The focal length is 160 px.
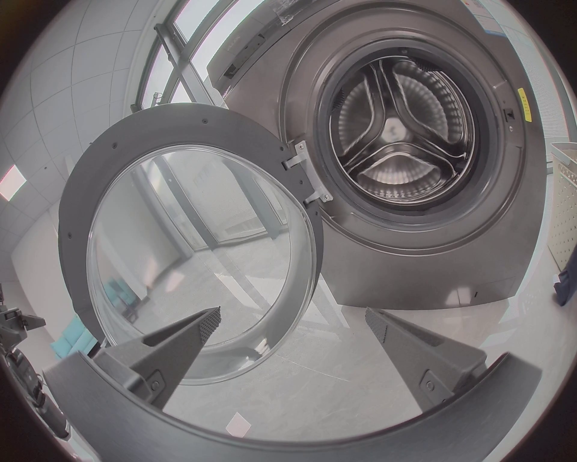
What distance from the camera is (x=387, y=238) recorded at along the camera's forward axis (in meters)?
0.293

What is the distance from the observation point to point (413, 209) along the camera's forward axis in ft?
0.894

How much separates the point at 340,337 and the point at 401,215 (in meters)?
0.409

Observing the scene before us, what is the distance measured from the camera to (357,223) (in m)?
0.315

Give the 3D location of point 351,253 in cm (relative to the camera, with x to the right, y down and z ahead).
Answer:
(15.0, 5.5, 36.1)

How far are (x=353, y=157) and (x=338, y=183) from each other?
0.280m

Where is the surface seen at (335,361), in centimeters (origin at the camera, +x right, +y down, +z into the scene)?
(13.6, 38.2, 36.5)

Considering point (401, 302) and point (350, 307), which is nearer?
point (401, 302)

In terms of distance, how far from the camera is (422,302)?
326 mm

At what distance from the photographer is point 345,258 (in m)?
0.379

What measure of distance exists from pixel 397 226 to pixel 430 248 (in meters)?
0.091

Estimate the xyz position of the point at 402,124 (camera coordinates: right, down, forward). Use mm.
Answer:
(341, -319, 348)

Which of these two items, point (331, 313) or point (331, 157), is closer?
point (331, 157)

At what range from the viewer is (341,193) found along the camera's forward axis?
11.59 inches

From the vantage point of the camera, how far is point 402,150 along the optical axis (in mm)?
395

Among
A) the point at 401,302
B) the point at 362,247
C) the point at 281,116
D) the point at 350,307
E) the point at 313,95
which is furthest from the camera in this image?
the point at 350,307

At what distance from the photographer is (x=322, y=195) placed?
1.039 feet

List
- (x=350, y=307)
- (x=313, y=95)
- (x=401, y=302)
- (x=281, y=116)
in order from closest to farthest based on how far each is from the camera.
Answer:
(x=313, y=95)
(x=281, y=116)
(x=401, y=302)
(x=350, y=307)

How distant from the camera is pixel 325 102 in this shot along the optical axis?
21.0 cm

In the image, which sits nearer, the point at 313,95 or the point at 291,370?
the point at 313,95

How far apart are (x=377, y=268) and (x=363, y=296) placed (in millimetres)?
136

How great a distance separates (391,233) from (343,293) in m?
0.275

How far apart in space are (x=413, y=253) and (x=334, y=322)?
1.187 feet
